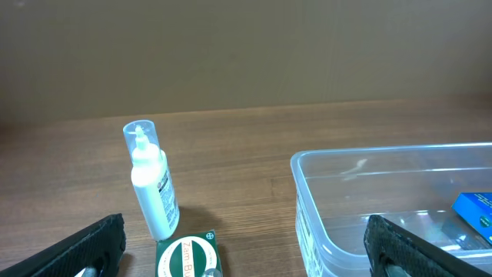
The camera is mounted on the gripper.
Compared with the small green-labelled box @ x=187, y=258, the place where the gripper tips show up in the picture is higher.
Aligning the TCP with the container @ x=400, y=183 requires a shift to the right.
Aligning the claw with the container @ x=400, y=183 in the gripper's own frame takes 19 centimeters right and 11 centimeters down.
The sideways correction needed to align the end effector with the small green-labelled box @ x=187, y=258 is 6 centimeters left.
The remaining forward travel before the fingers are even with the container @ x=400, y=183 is 18 centimeters.
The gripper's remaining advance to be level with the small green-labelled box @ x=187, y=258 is 9 centimeters.
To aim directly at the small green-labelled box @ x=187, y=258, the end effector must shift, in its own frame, down.
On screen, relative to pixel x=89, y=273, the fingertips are higher.
